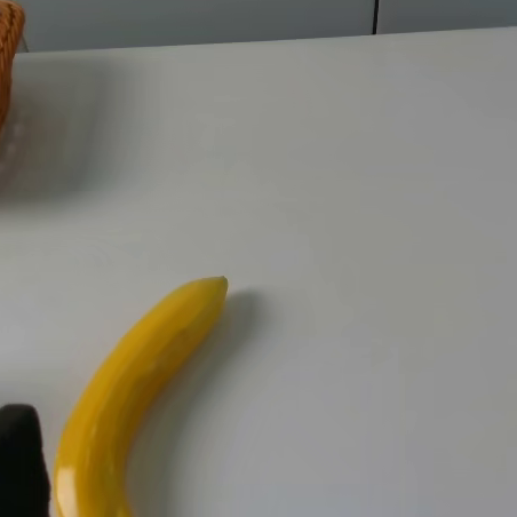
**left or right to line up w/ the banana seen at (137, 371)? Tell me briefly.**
Hmm, left.

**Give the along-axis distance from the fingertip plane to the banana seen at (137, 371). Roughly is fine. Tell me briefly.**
Estimated 23 cm.

